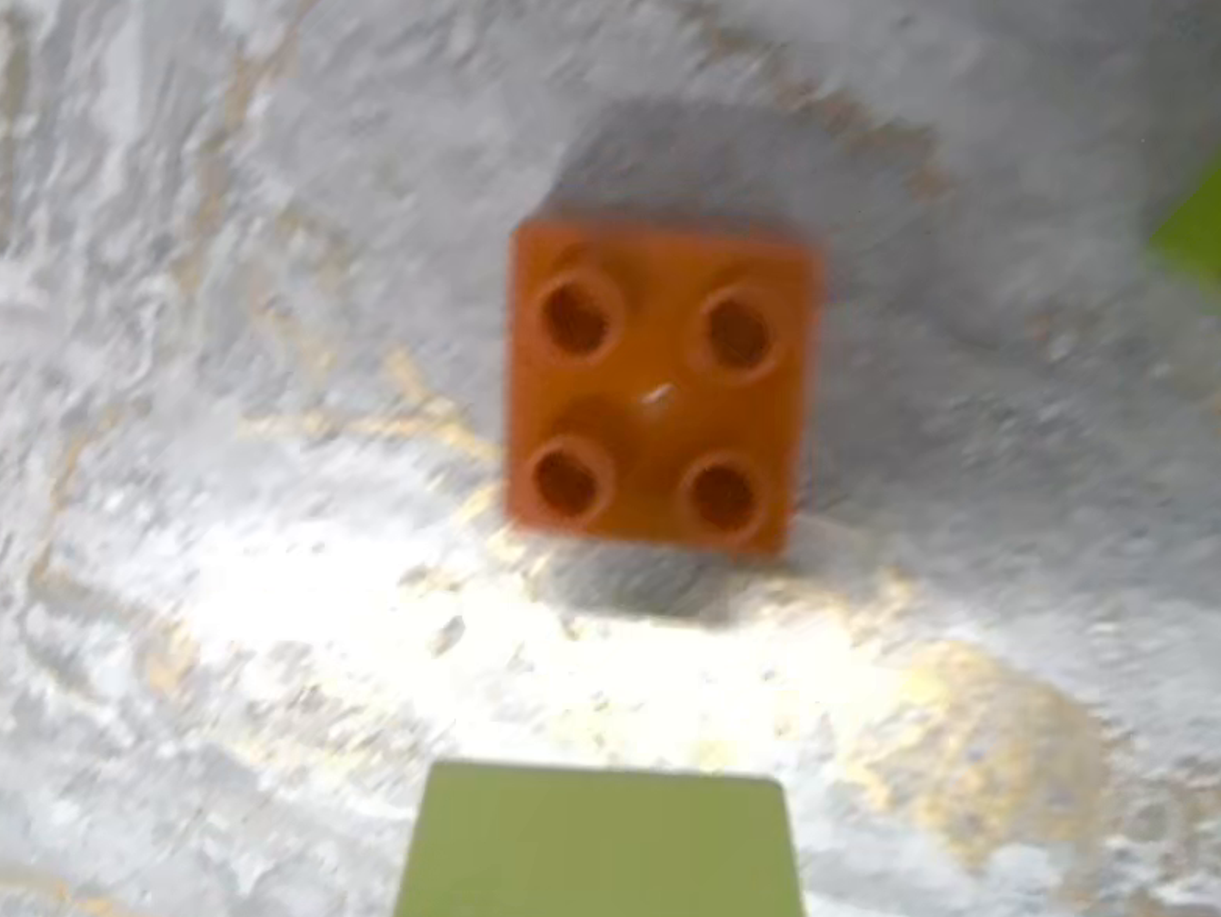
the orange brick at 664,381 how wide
31 mm.
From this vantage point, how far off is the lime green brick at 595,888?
87 mm.
